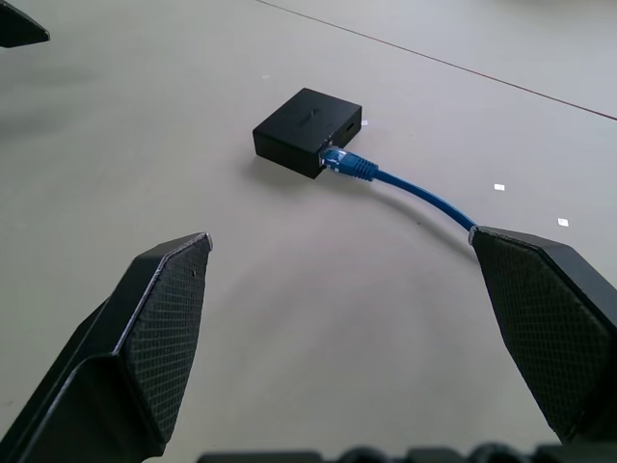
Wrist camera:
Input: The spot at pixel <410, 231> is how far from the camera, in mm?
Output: Somewhere near 197 mm.
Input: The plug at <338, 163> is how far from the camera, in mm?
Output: Somewhere near 216 mm.
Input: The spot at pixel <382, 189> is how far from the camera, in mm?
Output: Somewhere near 216 mm.
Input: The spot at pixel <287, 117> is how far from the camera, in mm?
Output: Somewhere near 235 mm.
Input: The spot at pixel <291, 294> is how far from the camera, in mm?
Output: Somewhere near 176 mm.
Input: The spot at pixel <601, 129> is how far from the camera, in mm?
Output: Somewhere near 238 mm.
